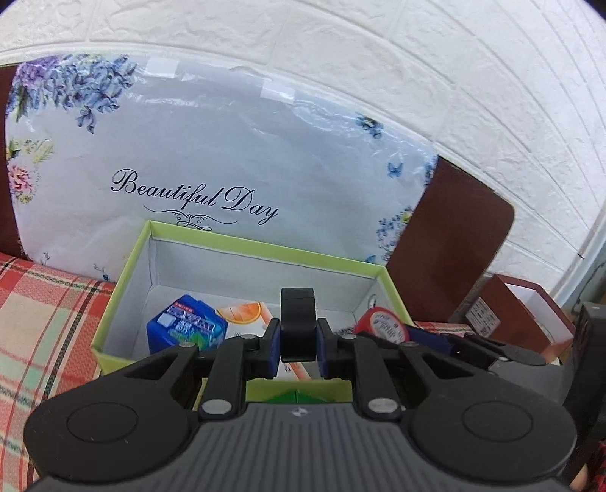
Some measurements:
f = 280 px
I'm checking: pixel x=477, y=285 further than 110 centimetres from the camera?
No.
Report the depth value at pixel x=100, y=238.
Its depth is about 25.8 centimetres.
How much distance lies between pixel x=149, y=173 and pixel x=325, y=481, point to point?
It comes to 26.7 centimetres.
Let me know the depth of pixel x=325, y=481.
3.8 centimetres from the camera.
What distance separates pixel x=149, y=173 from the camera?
Roughly 22.9 centimetres from the viewpoint.
